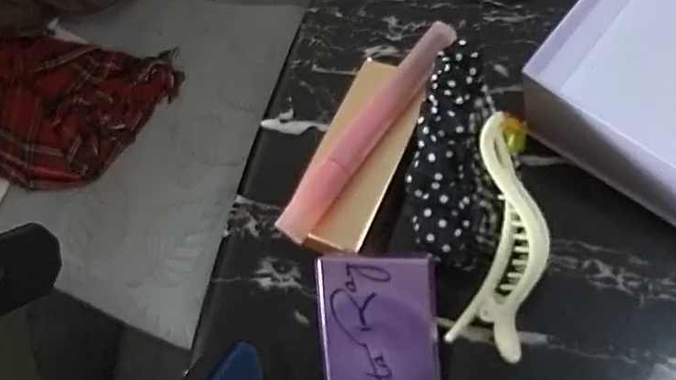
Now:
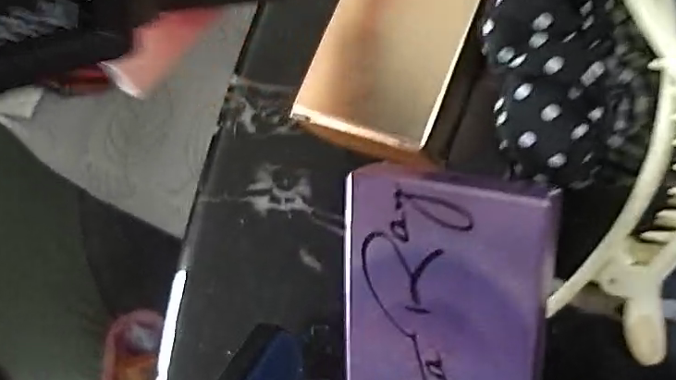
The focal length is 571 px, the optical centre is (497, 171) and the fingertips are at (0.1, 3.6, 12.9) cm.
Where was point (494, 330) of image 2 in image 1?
[410, 333]
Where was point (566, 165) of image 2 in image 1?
[451, 251]
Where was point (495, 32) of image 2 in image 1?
[412, 181]
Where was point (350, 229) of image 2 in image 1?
[322, 290]
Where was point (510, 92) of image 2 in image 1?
[420, 213]
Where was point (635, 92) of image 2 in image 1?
[489, 212]
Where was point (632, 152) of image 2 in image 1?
[490, 244]
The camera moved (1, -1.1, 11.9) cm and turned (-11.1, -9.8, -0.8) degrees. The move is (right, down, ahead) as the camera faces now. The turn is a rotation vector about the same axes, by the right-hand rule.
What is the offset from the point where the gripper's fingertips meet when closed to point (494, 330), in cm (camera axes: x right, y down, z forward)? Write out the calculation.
In image 1: (410, 333)
Lens distortion: too large to triangulate
Estimated depth: about 12.8 cm
Right of the camera = (x - centre x) * depth / focal length = (494 - 497) * 12.8 / 571 = -0.1 cm
Down from the camera = (y - centre y) * depth / focal length = (330 - 171) * 12.8 / 571 = 3.6 cm
Offset = (right, down, depth) - fingertips = (-0.1, 3.6, 12.8) - (0.1, 3.6, 12.9) = (-0.2, 0.0, -0.1) cm
Would closing now pinch that exact spot? yes
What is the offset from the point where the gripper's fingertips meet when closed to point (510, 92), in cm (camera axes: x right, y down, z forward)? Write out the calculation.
In image 1: (420, 213)
Lens distortion: small
Corrected for the turn = (420, 213) rotated by (11.1, 9.8, 0.8) degrees = (519, 101)
Shift in x = 519 - 510 = 9 px, too small to triangulate
Estimated depth: about 13.4 cm
Right of the camera = (x - centre x) * depth / focal length = (510 - 497) * 13.4 / 571 = 0.3 cm
Down from the camera = (y - centre y) * depth / focal length = (92 - 171) * 13.4 / 571 = -1.9 cm
Offset = (right, down, depth) - fingertips = (0.3, -1.9, 13.4) - (0.1, 3.6, 12.9) = (0.2, -5.5, 0.5) cm
Would closing now pinch that exact spot? no
